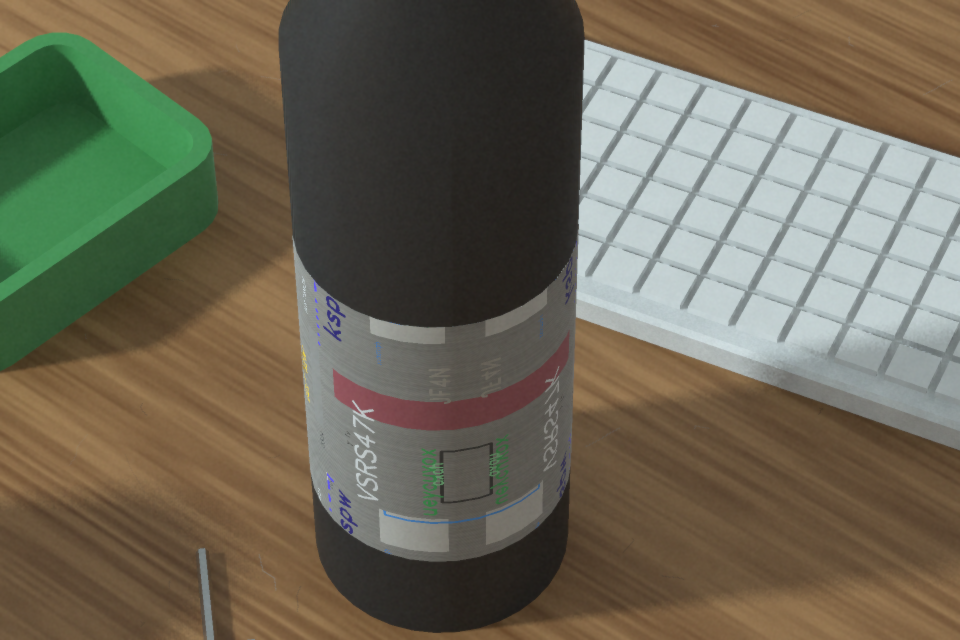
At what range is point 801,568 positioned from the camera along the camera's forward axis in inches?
38.14

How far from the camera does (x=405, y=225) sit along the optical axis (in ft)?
2.639

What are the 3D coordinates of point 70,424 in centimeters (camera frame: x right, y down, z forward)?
(-14.7, 3.8, 101.3)

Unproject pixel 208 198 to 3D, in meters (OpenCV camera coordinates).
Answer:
(-0.103, -0.046, 1.069)

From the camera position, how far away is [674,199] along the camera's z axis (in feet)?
3.490

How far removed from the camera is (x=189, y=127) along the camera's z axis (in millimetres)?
1065

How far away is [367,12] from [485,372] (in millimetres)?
135

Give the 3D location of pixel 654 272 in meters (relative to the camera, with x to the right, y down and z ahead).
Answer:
(0.064, -0.018, 1.039)

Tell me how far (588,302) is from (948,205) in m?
0.144

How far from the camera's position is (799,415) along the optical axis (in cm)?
101.5

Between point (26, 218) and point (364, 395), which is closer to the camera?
point (364, 395)

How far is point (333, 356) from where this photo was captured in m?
0.866

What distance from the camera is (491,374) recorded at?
0.857m

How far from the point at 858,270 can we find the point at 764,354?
5.4cm

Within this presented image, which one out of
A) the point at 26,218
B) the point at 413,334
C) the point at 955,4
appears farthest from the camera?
the point at 955,4

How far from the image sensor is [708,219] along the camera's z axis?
1.057 meters

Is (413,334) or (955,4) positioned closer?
(413,334)

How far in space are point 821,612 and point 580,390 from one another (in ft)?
0.417

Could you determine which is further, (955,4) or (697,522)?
(955,4)

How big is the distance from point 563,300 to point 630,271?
0.179 m

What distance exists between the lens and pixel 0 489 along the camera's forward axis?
3.258ft

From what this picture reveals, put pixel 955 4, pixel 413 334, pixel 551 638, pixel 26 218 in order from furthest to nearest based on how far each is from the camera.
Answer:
pixel 955 4 > pixel 26 218 > pixel 551 638 > pixel 413 334

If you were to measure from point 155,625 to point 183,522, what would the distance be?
44 millimetres
